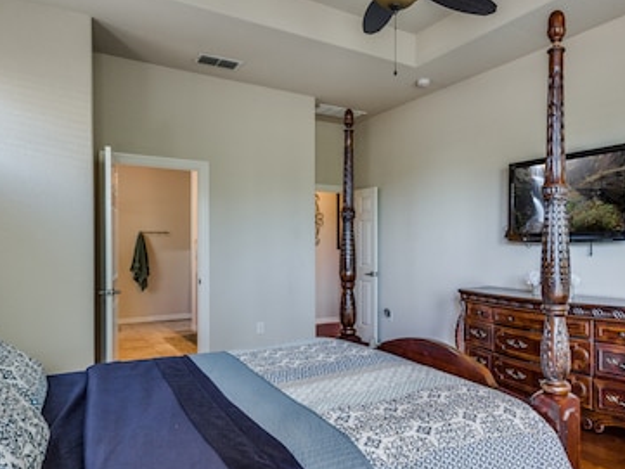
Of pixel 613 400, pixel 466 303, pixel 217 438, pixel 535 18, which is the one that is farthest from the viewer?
pixel 466 303

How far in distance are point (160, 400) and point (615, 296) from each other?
3029 millimetres

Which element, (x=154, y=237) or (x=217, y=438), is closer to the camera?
(x=217, y=438)

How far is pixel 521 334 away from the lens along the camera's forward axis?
338 centimetres

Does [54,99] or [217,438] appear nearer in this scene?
[217,438]

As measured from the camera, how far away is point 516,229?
157 inches

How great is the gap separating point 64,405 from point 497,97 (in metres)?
3.99

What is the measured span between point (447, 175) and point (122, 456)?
423 cm

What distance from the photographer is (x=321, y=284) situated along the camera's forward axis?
770 cm

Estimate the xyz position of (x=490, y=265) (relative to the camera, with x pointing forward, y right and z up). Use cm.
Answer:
(431, 167, -29)

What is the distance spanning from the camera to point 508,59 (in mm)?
4104

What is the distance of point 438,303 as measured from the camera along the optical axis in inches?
195

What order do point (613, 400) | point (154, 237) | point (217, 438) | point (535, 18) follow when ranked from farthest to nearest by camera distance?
point (154, 237)
point (535, 18)
point (613, 400)
point (217, 438)

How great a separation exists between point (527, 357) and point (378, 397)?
2109mm

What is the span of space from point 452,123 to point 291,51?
177cm

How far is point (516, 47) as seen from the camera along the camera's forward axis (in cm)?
384

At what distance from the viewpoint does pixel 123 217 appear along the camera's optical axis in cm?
804

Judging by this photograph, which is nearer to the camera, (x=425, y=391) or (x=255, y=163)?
(x=425, y=391)

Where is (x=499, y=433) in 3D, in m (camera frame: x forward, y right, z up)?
(1.45, 0.60, -0.63)

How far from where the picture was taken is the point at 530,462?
4.73ft

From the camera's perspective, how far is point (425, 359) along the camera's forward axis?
2296 millimetres

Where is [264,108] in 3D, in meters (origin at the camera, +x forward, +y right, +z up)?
(5.24, -0.45, 1.30)

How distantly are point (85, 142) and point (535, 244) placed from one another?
11.6 feet
